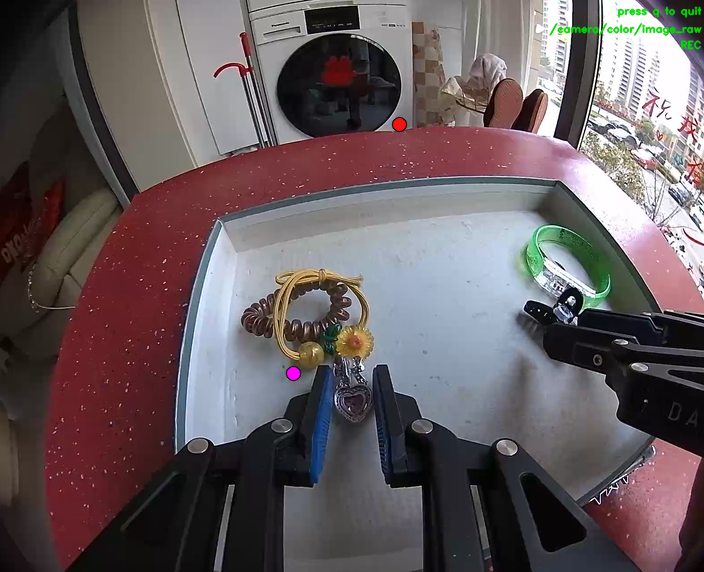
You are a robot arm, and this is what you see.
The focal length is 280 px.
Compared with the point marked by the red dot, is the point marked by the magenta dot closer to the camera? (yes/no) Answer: Yes.
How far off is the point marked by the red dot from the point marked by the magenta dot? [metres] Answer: 1.244 metres.
